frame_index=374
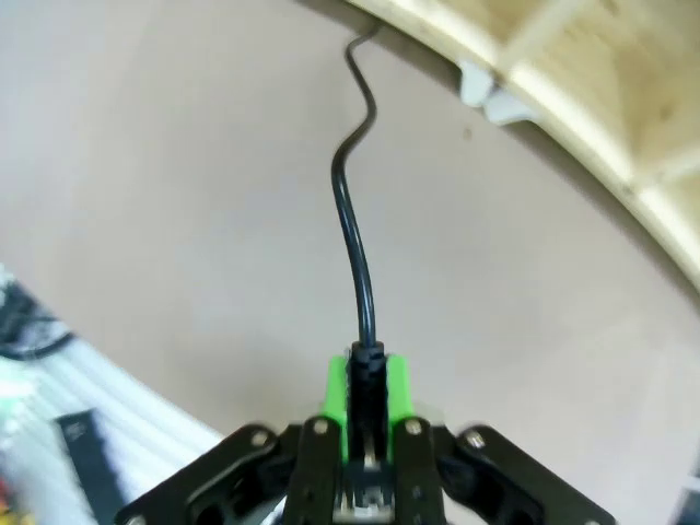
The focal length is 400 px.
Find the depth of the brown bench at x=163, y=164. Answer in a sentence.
It's 30.9 centimetres away.

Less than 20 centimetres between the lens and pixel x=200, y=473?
yes

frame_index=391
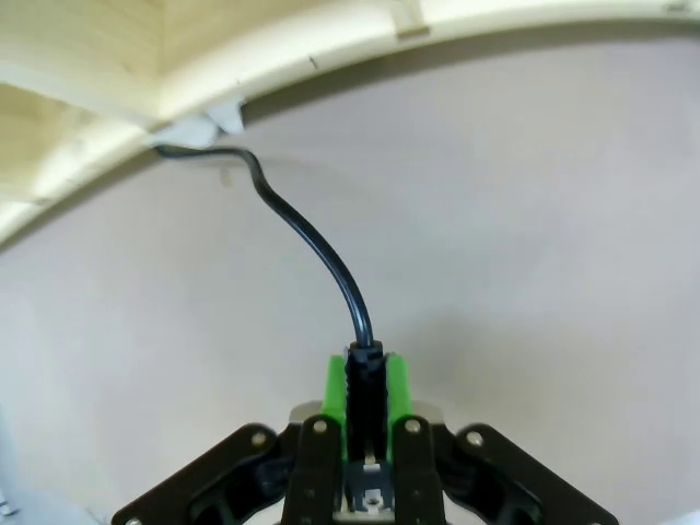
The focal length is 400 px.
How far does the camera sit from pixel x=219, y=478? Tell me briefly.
About 8.4 centimetres.

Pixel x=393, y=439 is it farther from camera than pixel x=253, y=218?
no

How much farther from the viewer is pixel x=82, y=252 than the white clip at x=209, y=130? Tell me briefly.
7.2 centimetres.

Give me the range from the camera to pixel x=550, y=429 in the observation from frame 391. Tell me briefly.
24.4 centimetres from the camera.

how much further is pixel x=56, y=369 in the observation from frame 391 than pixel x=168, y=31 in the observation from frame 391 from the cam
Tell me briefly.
Something like 15.0 centimetres.

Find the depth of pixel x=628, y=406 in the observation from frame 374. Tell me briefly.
Close to 37.3 centimetres.

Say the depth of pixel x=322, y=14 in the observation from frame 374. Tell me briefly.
Roughly 36.8 centimetres from the viewpoint.

